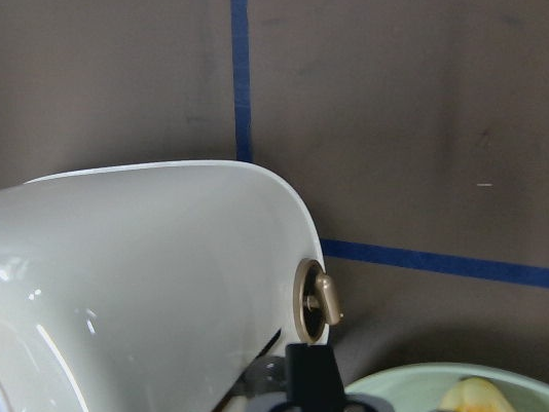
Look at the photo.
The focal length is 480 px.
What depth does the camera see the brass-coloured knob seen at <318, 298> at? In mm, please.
220 mm
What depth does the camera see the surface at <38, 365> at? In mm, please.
130 mm
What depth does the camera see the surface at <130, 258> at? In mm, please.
151 mm
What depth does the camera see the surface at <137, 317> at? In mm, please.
142 mm
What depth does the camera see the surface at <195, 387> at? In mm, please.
153 mm
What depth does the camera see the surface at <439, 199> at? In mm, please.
232 mm
